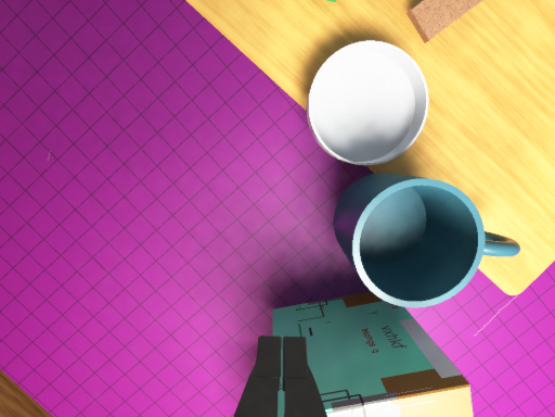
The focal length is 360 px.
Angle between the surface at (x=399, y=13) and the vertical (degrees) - 90°
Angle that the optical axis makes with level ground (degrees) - 81°
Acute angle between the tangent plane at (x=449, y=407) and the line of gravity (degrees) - 90°
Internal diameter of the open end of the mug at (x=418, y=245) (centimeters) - 7 centimetres
